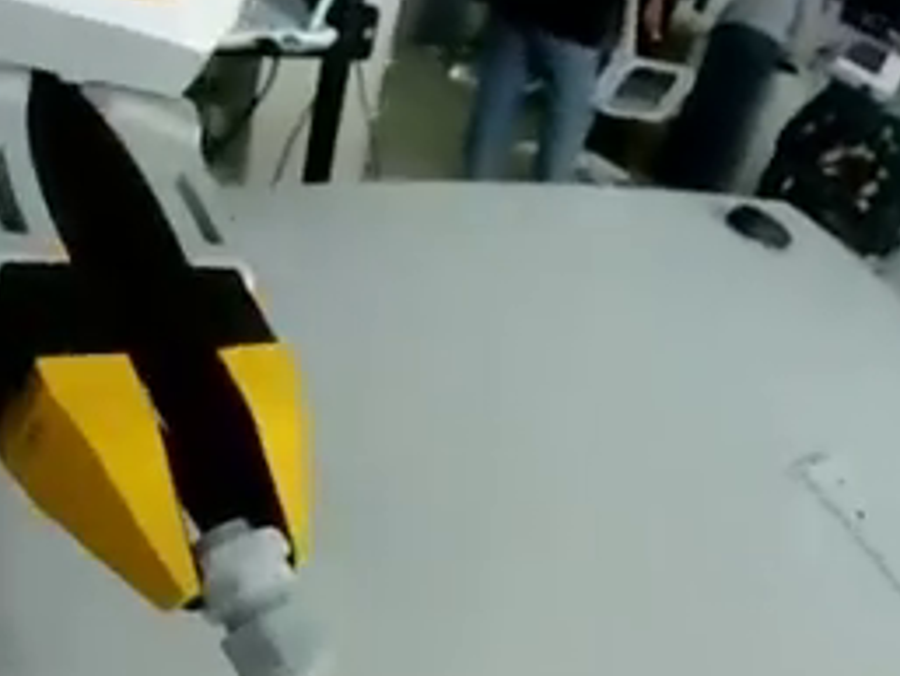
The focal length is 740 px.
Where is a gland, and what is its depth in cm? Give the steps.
Pixel: (260, 604)
Edges: (219, 626), (300, 593)
Size in pixels = √((300 − 219)² + (626 − 593)²) = 87 px
True size ≈ 1.6 cm
Depth = focal length × true size ÷ size in pixels = 740 × 1.6 ÷ 87 = 13.6 cm
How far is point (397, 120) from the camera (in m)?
3.056
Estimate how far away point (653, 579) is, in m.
0.408
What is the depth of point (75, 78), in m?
0.155
